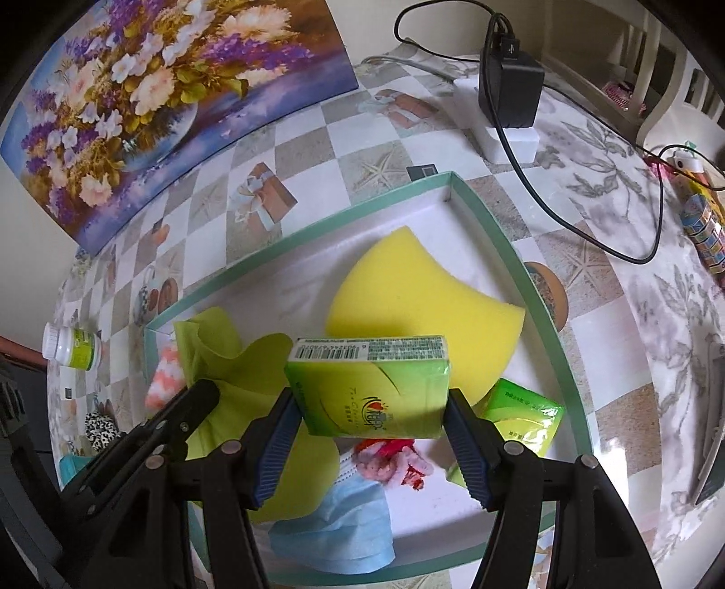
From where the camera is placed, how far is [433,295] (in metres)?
0.14

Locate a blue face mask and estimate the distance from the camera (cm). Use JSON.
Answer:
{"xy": [345, 530], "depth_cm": 12.2}

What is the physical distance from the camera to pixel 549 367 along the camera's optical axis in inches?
5.44

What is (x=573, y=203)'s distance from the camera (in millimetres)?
171

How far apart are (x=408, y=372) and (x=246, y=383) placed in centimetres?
10.8

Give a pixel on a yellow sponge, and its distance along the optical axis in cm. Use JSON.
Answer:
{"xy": [426, 299], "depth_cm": 14.4}

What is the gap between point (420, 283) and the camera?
0.481 feet

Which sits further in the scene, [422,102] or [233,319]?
[422,102]

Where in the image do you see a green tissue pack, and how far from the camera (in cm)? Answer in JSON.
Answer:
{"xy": [372, 390], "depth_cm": 10.4}

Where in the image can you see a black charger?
[512,91]

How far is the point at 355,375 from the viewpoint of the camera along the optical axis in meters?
0.10

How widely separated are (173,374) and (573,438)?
0.26 metres

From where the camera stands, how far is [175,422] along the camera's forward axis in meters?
0.11

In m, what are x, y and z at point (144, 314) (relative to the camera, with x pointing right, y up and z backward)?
(-0.259, 0.005, -0.248)

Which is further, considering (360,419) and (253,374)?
(253,374)

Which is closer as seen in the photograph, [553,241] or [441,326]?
[441,326]

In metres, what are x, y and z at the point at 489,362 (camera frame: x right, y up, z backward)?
(0.062, -0.022, -0.131)

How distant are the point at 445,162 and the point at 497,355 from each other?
169 millimetres

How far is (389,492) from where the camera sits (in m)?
0.15

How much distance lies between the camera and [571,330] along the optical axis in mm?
152

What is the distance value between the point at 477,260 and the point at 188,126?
1.278 ft
